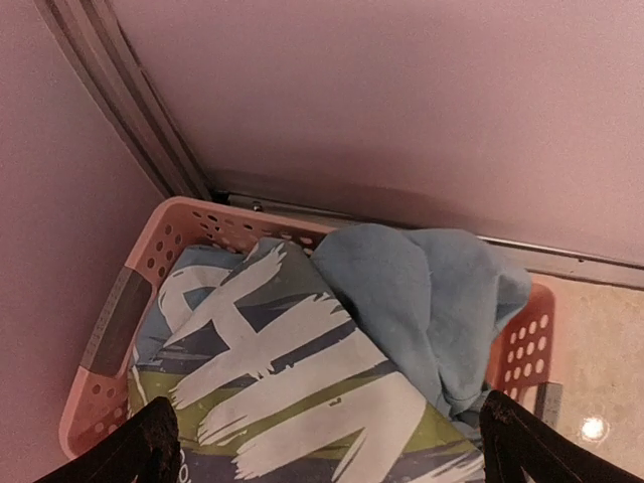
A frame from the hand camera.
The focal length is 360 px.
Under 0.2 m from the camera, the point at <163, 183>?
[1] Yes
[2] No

2

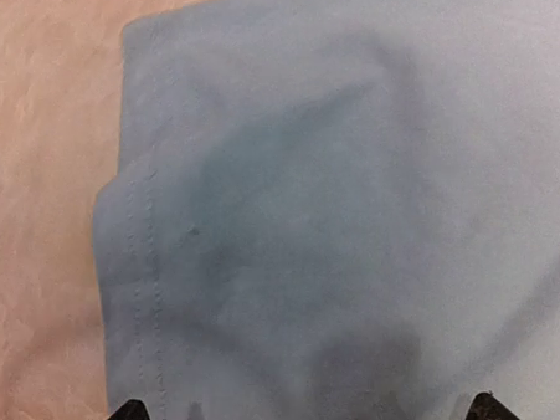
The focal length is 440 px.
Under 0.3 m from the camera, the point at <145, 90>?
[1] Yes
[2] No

1

